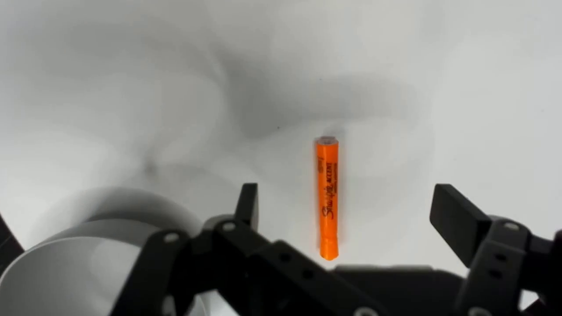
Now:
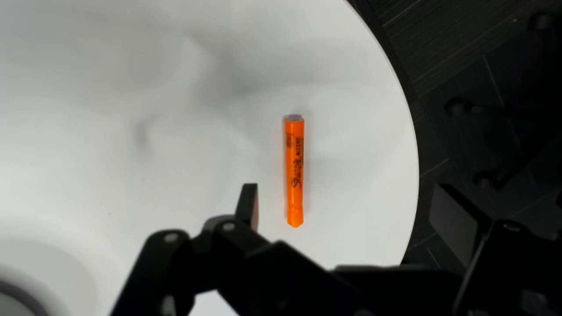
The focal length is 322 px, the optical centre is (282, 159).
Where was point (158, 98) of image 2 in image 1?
out of view
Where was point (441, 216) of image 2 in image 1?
on the gripper
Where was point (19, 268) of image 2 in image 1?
[180, 202]
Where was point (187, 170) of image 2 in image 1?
[378, 65]
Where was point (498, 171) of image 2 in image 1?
out of view
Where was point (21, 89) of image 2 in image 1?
out of view
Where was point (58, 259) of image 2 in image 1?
[221, 190]
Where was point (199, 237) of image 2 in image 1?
on the gripper
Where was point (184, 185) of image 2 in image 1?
[371, 86]
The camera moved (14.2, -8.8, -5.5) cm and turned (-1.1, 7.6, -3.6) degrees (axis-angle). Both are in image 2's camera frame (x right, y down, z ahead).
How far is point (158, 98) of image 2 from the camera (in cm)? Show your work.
Match in image 1: out of view, so can't triangulate
Depth by eye ~ 29.0 cm
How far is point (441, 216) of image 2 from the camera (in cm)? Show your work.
Match in image 1: it moves with the camera, so can't triangulate
Depth by eye ~ 14.9 cm
